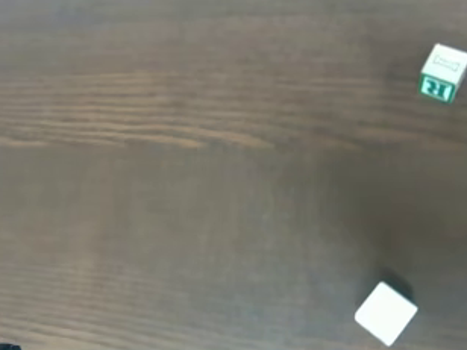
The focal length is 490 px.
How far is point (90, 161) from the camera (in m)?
0.456
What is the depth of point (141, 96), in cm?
47.2
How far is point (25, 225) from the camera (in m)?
0.445
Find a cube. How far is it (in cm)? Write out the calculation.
Location: (446, 67)
Endpoints: (433, 97), (453, 48)
Apparent span = sqrt((453 - 433)^2 + (97 - 48)^2) = 53 px
Actual span: about 4.1 cm
Depth = focal length * actual span / apparent span = 490 * 4.1 / 53 = 37.9 cm
